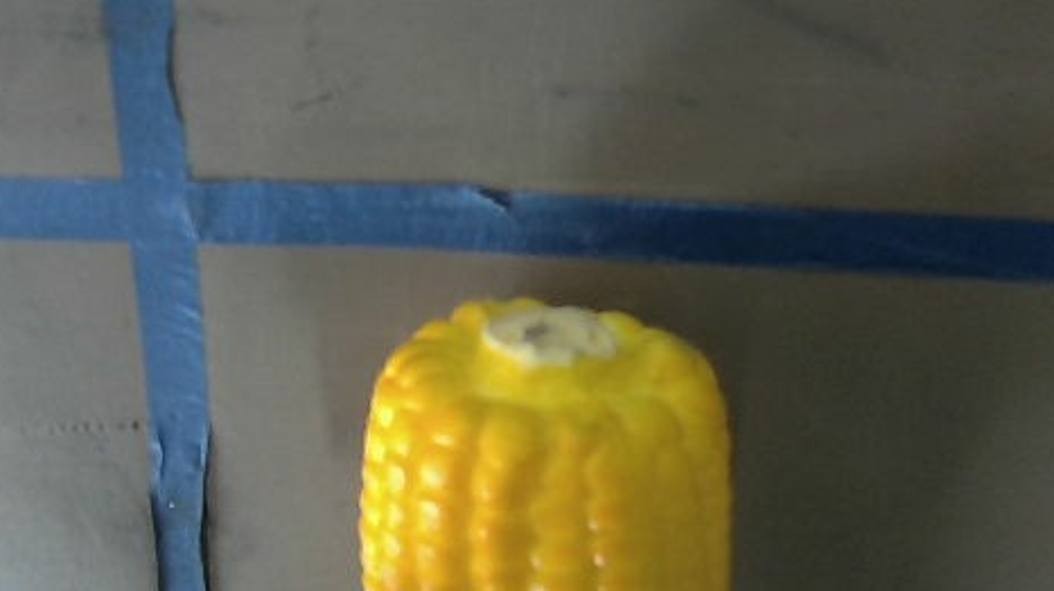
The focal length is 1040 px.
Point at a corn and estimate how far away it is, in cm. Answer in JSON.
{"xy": [547, 497], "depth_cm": 12.6}
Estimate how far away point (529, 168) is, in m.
0.16
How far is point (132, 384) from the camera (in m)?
0.17
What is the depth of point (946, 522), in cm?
17.7
